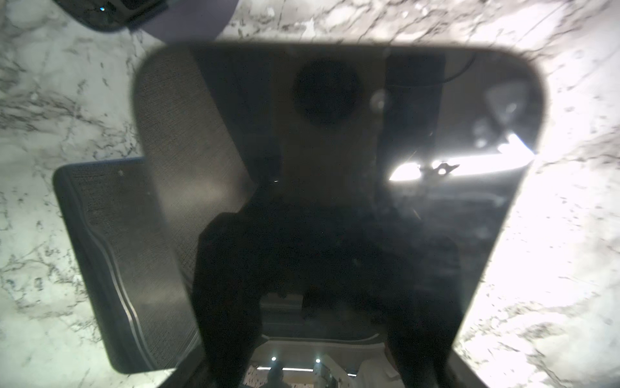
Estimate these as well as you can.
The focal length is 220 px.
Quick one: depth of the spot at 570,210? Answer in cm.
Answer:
The camera is 17.5 cm from the spot at 570,210.
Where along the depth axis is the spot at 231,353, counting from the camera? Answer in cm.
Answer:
7.3 cm.
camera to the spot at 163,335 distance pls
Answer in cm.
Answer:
Its depth is about 15.8 cm.
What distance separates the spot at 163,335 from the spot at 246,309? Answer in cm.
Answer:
11.6 cm
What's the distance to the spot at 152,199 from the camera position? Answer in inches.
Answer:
The depth is 5.5 in.
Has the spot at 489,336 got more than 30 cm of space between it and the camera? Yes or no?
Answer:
no
